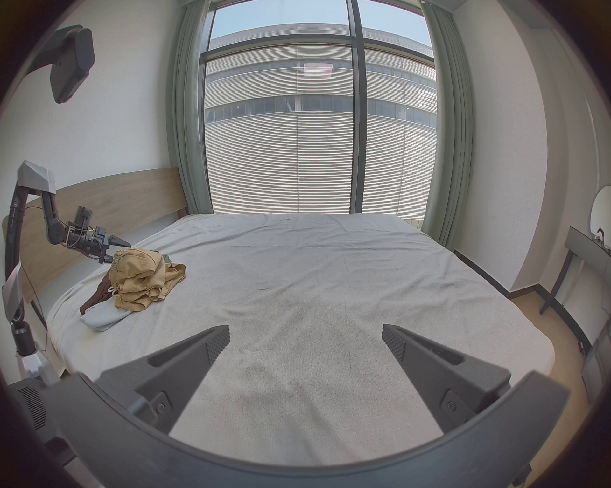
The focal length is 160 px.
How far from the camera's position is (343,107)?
116.9 cm

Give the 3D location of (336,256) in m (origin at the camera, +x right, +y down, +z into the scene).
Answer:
(0.135, 0.052, 0.693)

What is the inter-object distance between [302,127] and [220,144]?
0.78 metres

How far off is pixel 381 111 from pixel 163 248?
1874 mm

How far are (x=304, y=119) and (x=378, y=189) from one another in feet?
2.93

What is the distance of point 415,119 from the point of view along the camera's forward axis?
1068 millimetres

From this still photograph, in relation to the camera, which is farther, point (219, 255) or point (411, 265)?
point (219, 255)

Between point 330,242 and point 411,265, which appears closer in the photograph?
point 411,265

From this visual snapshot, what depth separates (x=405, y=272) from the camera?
0.56 meters

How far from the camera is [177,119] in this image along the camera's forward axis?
3.245 ft

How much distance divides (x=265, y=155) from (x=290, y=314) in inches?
54.74

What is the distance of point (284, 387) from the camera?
0.24 m

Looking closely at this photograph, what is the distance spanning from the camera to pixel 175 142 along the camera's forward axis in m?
1.09

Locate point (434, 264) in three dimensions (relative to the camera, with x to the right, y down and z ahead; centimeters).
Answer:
(57.0, 8.7, 60.8)

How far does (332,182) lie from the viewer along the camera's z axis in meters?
1.44

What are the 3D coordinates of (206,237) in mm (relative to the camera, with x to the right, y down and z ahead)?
(-583, -39, 888)

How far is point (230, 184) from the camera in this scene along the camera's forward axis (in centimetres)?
143.5

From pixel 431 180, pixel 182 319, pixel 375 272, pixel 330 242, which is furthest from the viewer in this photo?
pixel 431 180

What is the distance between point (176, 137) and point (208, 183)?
542mm

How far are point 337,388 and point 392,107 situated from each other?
5.913ft

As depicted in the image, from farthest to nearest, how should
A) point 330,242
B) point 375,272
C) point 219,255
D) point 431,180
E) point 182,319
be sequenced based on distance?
1. point 431,180
2. point 330,242
3. point 219,255
4. point 375,272
5. point 182,319

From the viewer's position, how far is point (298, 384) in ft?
0.81
